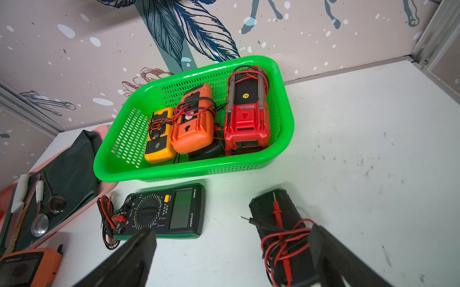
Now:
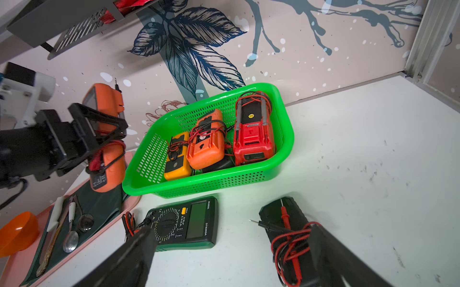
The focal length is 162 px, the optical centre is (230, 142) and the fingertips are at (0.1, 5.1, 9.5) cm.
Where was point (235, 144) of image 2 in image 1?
[226, 128]
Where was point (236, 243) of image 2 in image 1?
[224, 234]
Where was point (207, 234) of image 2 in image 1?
[192, 226]
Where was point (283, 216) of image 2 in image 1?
[275, 212]
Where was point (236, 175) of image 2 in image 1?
[226, 166]
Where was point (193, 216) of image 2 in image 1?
[177, 205]
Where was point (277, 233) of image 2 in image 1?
[268, 232]
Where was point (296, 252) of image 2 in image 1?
[288, 253]
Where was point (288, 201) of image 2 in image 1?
[281, 194]
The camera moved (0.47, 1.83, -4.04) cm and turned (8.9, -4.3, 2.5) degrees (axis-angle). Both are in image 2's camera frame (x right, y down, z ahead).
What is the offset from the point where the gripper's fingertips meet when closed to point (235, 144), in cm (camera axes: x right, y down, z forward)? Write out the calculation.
Match in image 1: (226, 128)
Lens distortion: small
Without the rotation = (226, 128) rotated by (-8.9, 4.3, -2.5) degrees = (238, 153)
Parallax in y = 153 - 144 = 9 px, too small to triangulate
Depth by eye ≈ 31.5 cm
Right of the camera = (x - centre x) * depth / focal length = (235 - 230) * 31.5 / 162 = 1.0 cm
Down from the camera = (y - centre y) * depth / focal length = (144 - 142) * 31.5 / 162 = 0.4 cm
From the fingertips = (right, down, depth) - fingertips = (1.0, 0.4, 31.5) - (0.1, 5.1, 9.5) = (0.9, -4.7, 22.0) cm
Is that point where the fingertips would close? no
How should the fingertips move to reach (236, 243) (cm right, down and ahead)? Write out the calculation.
Match in image 1: (224, 234)
Lens distortion: small
Without the rotation = (224, 234) rotated by (-8.9, 4.3, -2.5) degrees = (241, 271)
Parallax in y = 271 - 243 = 28 px
Pixels from centre = 271 - 142 = 129 px
Depth = (focal length * move down - pixels from centre * move ahead) / parallax = (162 * 1.83 - 129 * (-4.04)) / 28 = (296.46 - (-521.16)) / 28 = 817.62 / 28 = 29.2 cm
Right of the camera ≈ 1.1 cm
Down from the camera ≈ 17.1 cm
From the fingertips = (right, down, depth) - fingertips = (1.1, 17.1, 29.2) - (0.1, 5.1, 9.5) = (1.0, 12.0, 19.7) cm
Is that point where the fingertips would close? no
